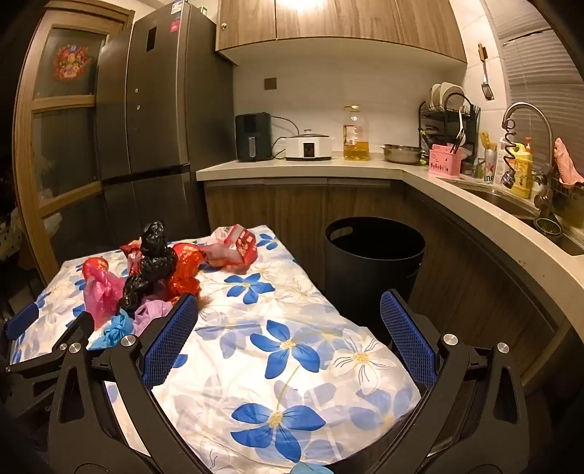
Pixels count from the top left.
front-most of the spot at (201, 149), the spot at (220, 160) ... The spot at (201, 149)
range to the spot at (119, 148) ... 88.3 cm
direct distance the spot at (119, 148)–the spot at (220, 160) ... 62.8 cm
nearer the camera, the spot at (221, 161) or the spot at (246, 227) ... The spot at (246, 227)
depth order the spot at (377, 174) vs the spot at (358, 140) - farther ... The spot at (358, 140)
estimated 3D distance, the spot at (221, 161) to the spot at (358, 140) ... 83.1 cm
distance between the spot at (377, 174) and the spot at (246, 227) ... 67.6 cm
